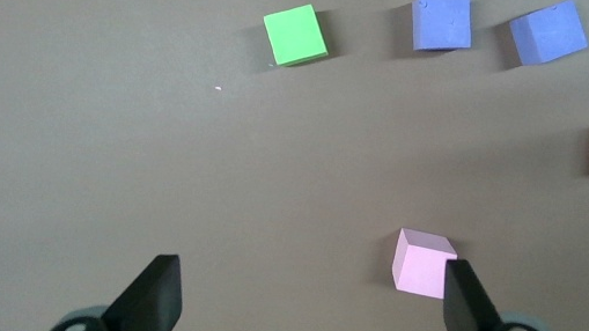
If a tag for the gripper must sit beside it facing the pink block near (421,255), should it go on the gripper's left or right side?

right

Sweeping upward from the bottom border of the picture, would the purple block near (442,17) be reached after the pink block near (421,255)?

yes

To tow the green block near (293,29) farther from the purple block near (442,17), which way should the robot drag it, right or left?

left

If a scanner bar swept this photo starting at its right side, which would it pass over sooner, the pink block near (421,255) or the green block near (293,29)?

the pink block

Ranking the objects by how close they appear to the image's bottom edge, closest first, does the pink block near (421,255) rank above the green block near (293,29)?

yes

